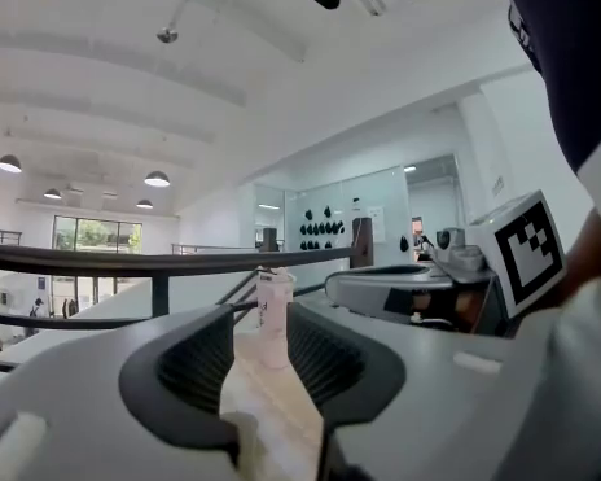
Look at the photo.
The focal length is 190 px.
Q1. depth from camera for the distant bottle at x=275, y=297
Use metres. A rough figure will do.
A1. 0.5m.

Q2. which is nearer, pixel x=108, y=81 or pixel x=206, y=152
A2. Pixel x=108, y=81.

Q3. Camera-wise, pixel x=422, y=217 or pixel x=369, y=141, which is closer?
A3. Pixel x=369, y=141.

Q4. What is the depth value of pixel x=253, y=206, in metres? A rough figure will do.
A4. 3.8m.

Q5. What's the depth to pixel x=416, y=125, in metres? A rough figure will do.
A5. 3.0m.

